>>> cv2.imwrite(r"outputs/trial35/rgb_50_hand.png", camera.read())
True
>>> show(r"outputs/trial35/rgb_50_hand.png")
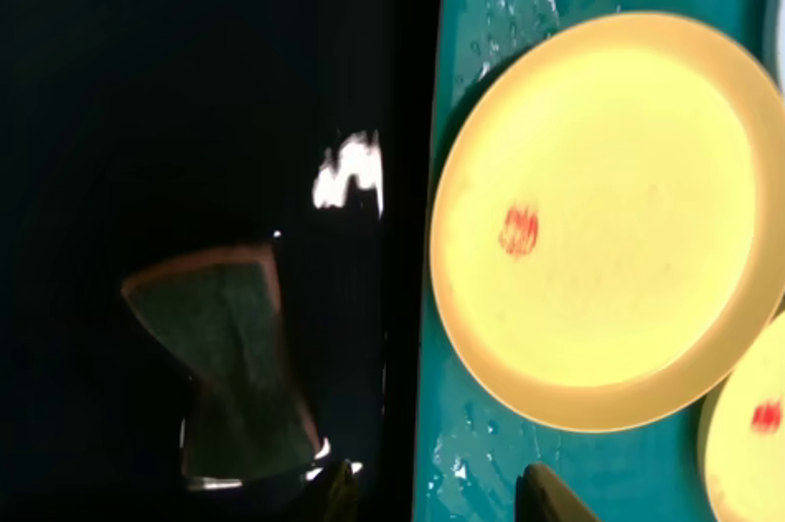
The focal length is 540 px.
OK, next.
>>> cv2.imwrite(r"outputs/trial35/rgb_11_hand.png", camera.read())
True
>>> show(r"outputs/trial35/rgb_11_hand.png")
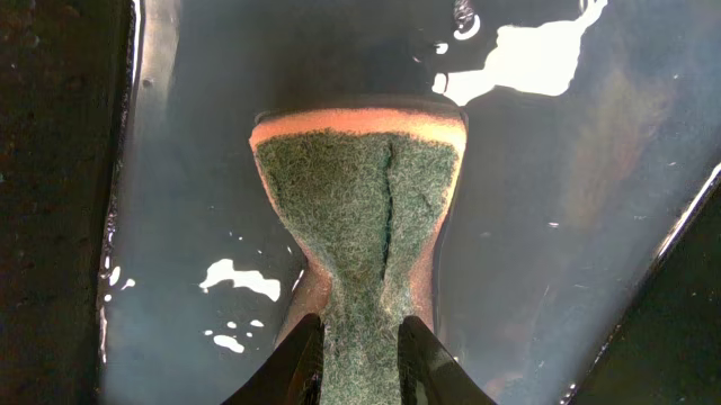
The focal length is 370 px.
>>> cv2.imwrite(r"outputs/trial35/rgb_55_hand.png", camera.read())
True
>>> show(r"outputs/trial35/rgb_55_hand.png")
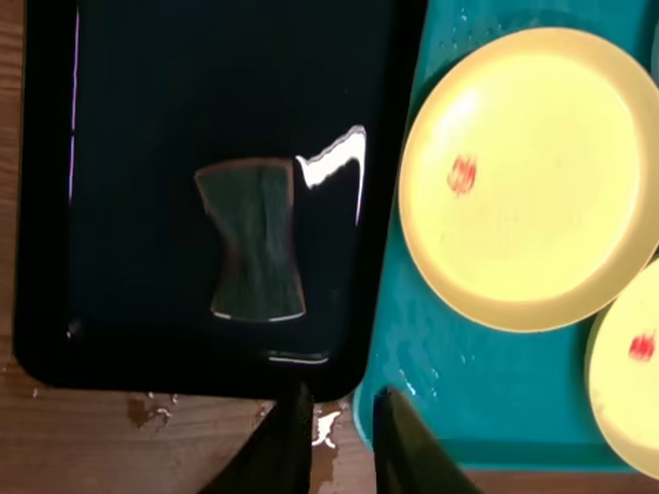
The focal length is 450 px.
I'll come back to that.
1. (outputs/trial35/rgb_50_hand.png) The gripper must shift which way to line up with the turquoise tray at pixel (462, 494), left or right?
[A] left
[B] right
B
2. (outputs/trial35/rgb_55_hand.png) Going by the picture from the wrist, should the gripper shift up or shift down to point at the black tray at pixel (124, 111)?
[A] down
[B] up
B
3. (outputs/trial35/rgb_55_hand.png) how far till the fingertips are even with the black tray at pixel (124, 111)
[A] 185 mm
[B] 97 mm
A
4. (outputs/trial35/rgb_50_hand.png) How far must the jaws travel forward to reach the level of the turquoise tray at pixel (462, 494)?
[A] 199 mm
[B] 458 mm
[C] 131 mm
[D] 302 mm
C
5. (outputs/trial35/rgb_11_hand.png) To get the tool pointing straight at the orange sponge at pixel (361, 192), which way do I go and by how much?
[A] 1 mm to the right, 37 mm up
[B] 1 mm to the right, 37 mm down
A
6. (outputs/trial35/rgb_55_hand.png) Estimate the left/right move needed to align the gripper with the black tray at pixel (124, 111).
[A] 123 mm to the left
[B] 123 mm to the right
A
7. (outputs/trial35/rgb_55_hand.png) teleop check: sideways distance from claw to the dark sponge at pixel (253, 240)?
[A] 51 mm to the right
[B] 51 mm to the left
B
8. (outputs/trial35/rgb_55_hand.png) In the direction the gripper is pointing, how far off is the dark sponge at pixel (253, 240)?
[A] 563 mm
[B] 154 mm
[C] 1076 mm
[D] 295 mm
B
